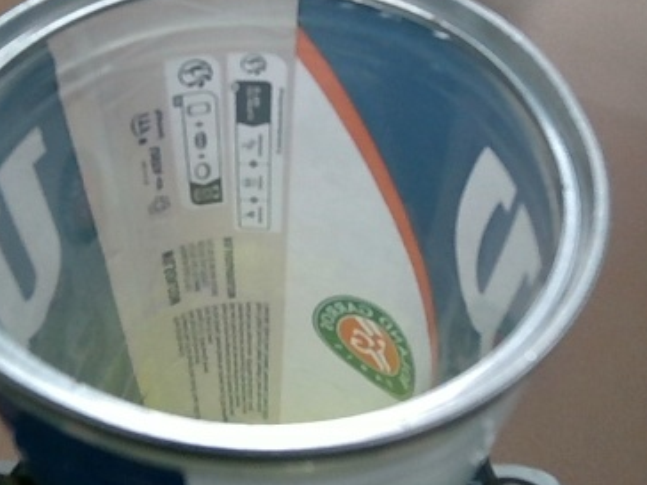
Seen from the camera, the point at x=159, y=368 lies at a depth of 0.194 m.
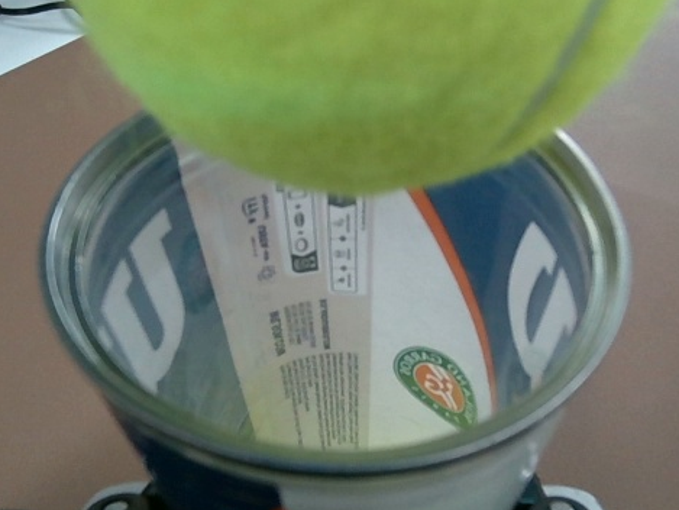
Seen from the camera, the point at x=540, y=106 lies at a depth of 0.082 m.
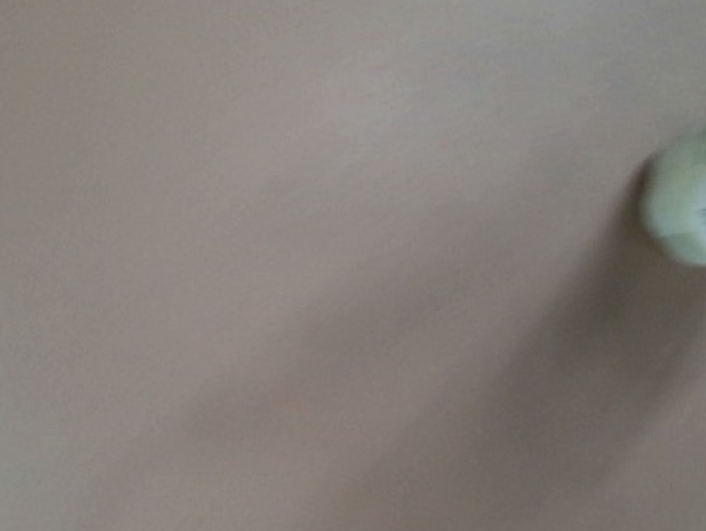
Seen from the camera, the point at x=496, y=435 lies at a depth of 0.330 m.
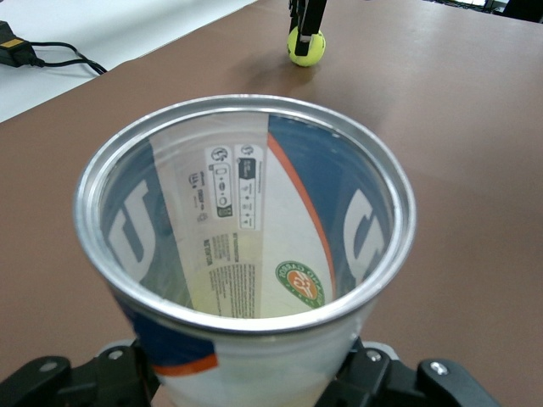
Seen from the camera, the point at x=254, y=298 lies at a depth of 0.204 m.
